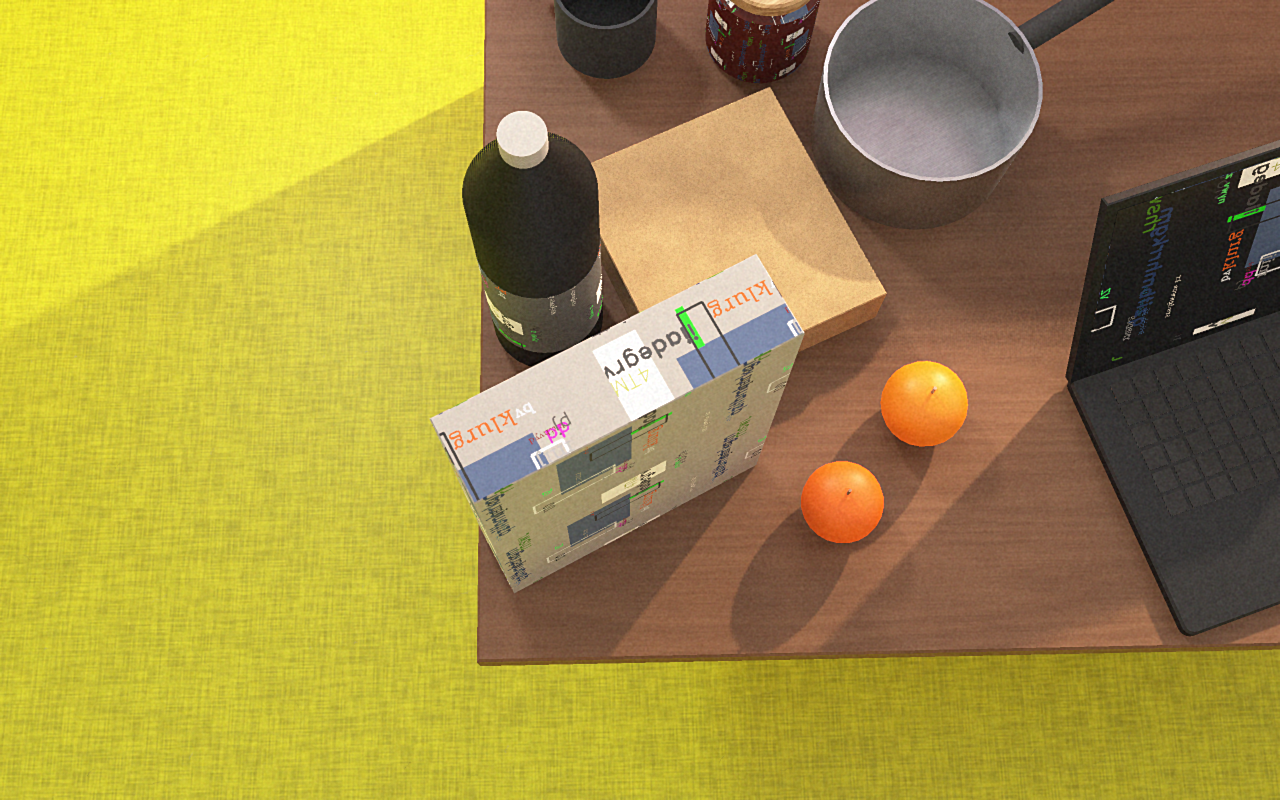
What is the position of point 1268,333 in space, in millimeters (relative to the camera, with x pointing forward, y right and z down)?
(1118, 500, -53)

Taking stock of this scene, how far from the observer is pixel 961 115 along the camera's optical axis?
3.876ft

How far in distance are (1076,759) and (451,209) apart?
103.3cm

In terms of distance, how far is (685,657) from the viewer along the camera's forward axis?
1.05 metres

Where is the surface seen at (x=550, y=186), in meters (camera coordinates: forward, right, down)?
(0.862, -0.055, -0.131)

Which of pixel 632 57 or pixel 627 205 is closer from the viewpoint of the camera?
pixel 627 205

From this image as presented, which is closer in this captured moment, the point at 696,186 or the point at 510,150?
the point at 510,150

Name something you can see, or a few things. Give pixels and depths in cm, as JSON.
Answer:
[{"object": "box", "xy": [624, 422], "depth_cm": 78.6}]

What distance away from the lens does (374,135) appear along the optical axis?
1.88m

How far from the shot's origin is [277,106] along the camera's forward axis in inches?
74.25

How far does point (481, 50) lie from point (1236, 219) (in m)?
1.16

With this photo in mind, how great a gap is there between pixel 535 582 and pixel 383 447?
0.73 metres

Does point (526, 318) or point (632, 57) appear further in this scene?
point (632, 57)

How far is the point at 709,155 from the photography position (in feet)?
3.65

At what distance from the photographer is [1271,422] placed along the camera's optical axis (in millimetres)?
1096

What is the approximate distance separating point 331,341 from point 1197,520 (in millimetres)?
1100

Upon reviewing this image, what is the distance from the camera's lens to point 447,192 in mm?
1852

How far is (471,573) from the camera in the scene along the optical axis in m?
1.71
